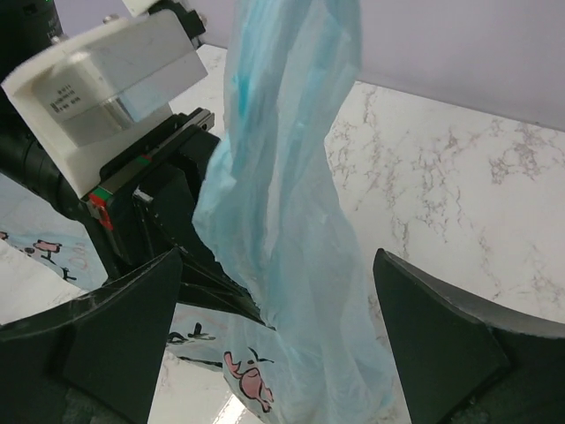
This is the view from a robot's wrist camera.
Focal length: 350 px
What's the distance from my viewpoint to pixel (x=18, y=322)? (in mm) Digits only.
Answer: 78
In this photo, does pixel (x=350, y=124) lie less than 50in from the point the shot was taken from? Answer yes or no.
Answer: yes
